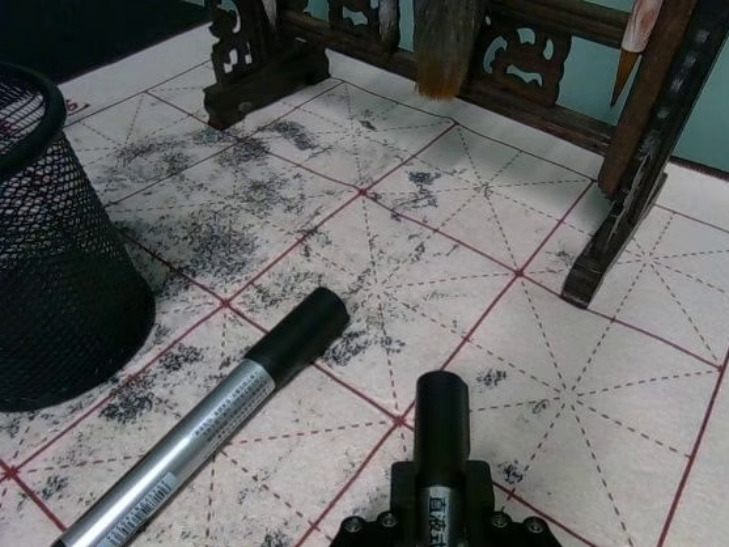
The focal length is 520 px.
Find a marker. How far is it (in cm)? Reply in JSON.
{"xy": [92, 542], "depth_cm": 15.6}
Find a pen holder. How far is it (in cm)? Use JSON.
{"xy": [76, 304], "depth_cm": 18.4}
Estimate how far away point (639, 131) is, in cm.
21.2
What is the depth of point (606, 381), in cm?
21.5
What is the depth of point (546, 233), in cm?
27.4
